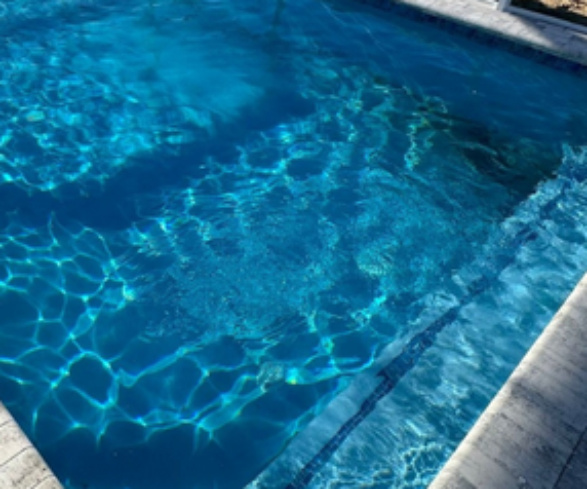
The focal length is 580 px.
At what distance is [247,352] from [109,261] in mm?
1236

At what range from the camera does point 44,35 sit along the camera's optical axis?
6426 millimetres

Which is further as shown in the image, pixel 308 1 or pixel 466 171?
pixel 308 1

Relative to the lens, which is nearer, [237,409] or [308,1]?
[237,409]

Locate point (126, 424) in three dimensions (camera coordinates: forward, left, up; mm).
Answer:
(3181, 958, -1016)

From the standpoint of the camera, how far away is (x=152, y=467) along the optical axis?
3.04m

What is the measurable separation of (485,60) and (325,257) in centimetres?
400

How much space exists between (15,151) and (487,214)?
410 cm

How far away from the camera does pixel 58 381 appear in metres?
3.28

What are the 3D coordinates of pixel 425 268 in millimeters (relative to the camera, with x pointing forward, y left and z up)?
(4464, -929, -166)

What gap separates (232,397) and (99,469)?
856 mm

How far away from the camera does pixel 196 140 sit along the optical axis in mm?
5364

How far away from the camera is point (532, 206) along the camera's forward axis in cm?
522

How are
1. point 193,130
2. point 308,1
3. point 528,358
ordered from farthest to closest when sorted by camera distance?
point 308,1, point 193,130, point 528,358

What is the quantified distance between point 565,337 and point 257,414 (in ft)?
5.73

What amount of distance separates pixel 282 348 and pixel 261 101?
3.20 m

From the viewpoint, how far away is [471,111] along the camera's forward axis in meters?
6.35

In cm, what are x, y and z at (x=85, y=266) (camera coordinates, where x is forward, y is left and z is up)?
(398, 151, -16)

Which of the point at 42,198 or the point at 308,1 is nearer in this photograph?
the point at 42,198

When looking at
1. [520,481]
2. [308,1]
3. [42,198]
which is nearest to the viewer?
[520,481]

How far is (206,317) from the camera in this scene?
149 inches

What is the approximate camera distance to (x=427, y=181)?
5312 mm

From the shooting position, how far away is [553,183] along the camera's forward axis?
18.2 ft
